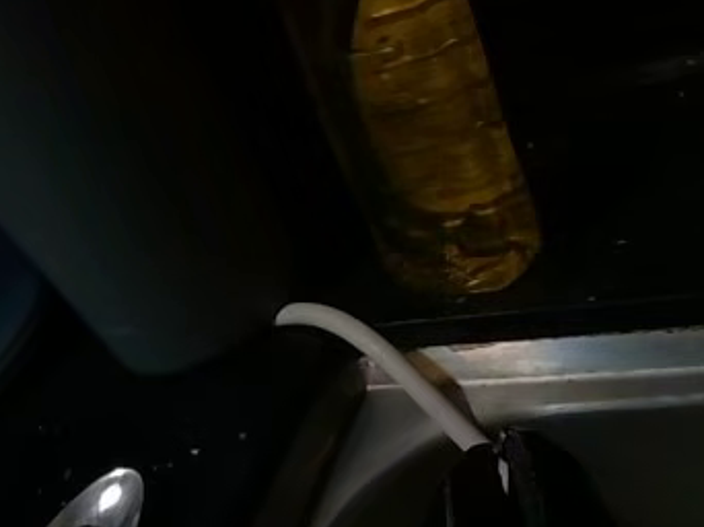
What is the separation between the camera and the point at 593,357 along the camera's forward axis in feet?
1.047

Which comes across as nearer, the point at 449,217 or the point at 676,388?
the point at 676,388

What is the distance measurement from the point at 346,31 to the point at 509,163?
0.082m

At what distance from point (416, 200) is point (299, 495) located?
0.441ft

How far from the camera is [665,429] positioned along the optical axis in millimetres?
308

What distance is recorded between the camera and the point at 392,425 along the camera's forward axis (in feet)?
1.161

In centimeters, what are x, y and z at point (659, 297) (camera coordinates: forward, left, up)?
(31.4, -12.1, -1.3)

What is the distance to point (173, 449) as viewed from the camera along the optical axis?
352mm

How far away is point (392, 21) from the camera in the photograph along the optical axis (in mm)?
319

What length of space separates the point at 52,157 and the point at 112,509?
13.7 cm

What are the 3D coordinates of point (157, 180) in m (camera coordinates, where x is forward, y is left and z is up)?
(0.350, 0.078, 0.033)

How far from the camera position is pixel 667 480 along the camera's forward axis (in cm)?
31.4

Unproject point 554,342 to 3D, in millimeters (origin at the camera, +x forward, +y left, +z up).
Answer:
(329, -83, -32)

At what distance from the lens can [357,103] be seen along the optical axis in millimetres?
350

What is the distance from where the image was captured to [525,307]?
1.123ft

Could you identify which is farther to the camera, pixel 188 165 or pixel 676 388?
pixel 188 165

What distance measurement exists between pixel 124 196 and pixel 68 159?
0.025 meters

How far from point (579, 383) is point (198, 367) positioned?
0.584 feet

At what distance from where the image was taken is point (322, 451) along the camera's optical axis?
1.142 ft

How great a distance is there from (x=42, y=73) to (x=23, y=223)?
0.073m
